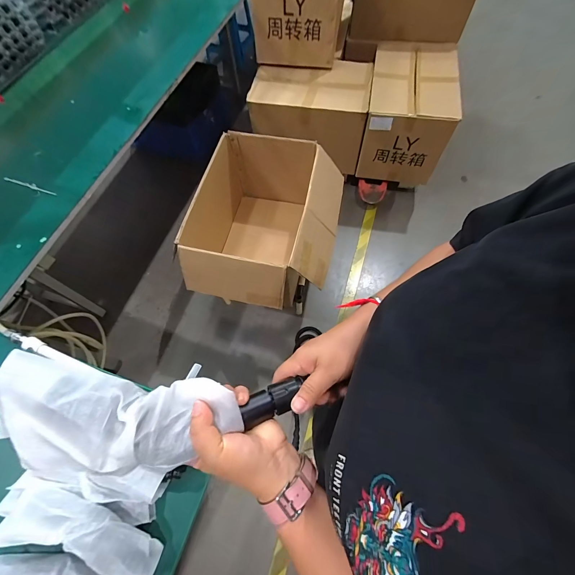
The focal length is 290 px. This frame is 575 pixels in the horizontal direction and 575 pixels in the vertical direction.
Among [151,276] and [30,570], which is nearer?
[30,570]

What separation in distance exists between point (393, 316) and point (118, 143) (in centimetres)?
104.1

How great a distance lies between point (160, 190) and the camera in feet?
6.95

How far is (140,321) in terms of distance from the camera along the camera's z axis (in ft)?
4.56

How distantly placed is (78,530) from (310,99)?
5.065 ft

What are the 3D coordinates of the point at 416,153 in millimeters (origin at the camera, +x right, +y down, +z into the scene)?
(593, -616, 1312)

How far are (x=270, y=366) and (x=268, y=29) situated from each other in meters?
1.51

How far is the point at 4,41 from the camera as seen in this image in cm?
107.7

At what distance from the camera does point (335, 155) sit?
1467 mm

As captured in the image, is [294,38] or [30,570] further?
[294,38]

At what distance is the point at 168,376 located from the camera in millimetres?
1288

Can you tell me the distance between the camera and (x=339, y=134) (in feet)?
4.47

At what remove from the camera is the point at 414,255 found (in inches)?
57.36

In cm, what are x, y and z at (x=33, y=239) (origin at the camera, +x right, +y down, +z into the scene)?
(-69.0, -13.0, 77.6)

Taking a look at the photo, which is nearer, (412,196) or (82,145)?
(82,145)

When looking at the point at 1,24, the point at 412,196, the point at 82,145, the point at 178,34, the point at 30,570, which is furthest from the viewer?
the point at 412,196

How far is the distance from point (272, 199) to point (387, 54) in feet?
2.89

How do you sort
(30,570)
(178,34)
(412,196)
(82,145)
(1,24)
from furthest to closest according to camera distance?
(412,196), (178,34), (1,24), (82,145), (30,570)

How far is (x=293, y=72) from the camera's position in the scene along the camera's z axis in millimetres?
1370

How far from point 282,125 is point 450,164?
0.94m

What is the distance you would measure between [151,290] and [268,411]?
4.448ft

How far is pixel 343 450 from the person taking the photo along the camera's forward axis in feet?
0.74

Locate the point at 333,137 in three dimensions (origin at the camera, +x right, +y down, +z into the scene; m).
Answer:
(0.225, -0.730, 1.384)
